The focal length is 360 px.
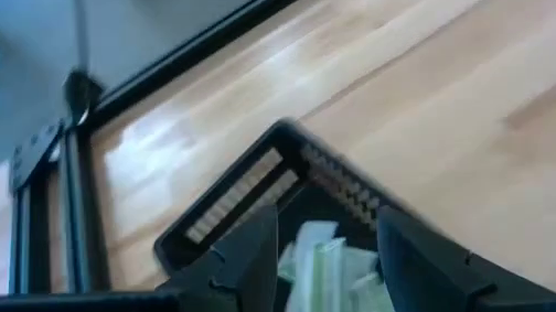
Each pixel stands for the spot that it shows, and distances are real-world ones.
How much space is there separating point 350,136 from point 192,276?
0.704 ft

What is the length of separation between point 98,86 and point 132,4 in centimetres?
232.5

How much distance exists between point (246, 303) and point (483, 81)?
0.247 metres

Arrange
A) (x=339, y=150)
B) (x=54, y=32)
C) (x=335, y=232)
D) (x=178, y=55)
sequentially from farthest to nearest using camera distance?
(x=54, y=32) → (x=178, y=55) → (x=339, y=150) → (x=335, y=232)

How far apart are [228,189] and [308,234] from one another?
2.30 inches

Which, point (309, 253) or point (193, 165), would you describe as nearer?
point (309, 253)

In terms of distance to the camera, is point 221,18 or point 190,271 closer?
point 190,271

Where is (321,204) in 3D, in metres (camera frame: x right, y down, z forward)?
(0.030, 0.033, 0.241)

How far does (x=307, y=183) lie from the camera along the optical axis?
0.251 metres

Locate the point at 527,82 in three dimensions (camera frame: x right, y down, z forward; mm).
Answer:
(170, -50, 232)

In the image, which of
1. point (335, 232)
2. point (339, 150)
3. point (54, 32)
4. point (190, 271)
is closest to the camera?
point (190, 271)

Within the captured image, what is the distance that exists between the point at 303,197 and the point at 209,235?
2.69 inches

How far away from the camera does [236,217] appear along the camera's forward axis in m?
0.237

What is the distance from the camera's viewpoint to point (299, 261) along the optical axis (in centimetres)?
22.1

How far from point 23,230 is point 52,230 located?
2.1 cm

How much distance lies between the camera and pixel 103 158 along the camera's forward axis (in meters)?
0.359

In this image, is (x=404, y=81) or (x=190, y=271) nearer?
(x=190, y=271)

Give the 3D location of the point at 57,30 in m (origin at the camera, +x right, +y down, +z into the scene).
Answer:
(-1.556, -0.891, 2.614)

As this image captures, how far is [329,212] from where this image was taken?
23.7 centimetres

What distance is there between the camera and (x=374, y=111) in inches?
10.51

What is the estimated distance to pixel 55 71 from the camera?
2.344 m

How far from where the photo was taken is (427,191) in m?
0.223

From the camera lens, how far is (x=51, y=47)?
2526mm
